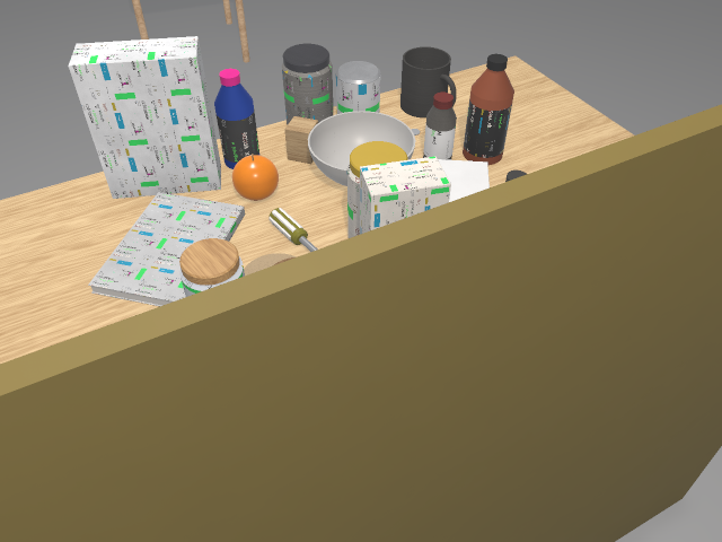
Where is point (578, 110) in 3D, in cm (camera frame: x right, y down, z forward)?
(39.8, -29.5, 120.3)

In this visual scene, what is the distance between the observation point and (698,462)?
1219 millimetres

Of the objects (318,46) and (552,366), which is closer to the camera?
(552,366)

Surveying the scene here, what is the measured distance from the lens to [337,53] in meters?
2.779

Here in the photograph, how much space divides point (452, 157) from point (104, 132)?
54.4 cm

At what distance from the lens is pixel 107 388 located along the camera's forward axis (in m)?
0.344

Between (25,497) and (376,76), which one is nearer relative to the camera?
(25,497)

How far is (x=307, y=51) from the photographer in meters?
1.066

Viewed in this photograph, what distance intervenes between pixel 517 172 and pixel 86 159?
5.834 ft

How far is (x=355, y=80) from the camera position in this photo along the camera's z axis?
105.8cm

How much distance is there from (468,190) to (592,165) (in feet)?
1.815

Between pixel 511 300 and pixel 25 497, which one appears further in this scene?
pixel 511 300

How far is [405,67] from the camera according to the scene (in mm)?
1138

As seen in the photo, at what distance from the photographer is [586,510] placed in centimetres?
102.9

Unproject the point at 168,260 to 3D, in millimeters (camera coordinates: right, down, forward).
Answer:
(-263, -15, 896)

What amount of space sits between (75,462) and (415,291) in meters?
0.224

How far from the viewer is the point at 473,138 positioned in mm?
1055
